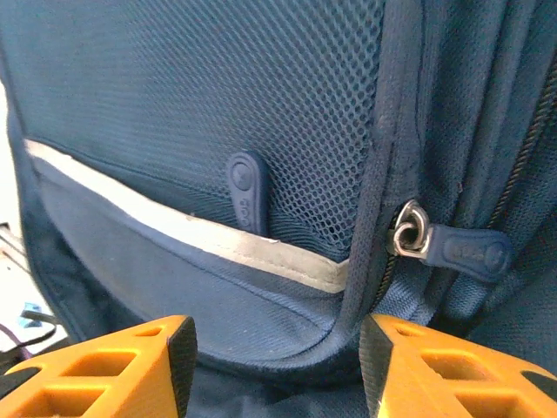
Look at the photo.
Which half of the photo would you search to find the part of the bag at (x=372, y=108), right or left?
right
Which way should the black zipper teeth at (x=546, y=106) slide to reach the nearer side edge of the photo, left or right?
right
